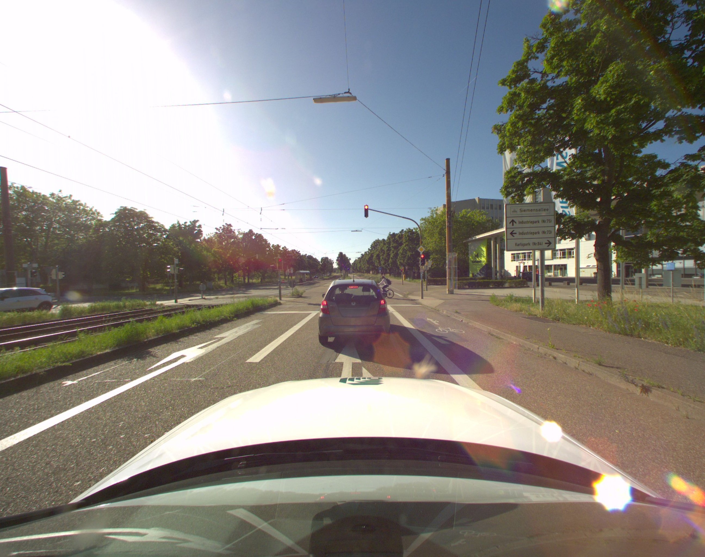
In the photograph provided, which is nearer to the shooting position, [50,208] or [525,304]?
[525,304]

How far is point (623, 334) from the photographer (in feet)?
20.8

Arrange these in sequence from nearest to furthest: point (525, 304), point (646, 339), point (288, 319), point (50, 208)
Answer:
point (646, 339) → point (288, 319) → point (525, 304) → point (50, 208)

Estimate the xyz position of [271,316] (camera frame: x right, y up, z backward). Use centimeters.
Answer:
(-354, -161, -1081)

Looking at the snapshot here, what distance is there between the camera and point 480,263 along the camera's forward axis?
49.6 m

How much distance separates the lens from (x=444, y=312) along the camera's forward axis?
37.7 feet

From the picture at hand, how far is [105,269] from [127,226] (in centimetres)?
982

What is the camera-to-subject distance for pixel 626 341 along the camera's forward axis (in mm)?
5720

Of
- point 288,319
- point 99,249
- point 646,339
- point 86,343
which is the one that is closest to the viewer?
point 86,343

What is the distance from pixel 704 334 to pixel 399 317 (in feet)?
23.8

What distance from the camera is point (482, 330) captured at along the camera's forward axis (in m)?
7.70

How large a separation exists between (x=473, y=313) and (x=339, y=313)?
668 cm

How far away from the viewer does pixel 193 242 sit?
45565mm

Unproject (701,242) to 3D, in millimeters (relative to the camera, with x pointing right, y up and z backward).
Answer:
(11747, 1171, -9013)

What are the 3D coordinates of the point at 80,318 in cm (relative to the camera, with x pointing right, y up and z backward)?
(-1253, -187, -1195)

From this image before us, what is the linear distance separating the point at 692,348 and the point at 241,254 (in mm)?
62014

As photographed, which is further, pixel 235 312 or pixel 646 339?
pixel 235 312

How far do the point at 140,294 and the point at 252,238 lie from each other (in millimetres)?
33935

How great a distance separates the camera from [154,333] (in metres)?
6.78

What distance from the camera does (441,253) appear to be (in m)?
54.2

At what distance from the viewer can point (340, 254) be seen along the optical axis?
185 feet

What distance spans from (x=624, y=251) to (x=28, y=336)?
70.5ft

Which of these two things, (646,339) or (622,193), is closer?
(646,339)
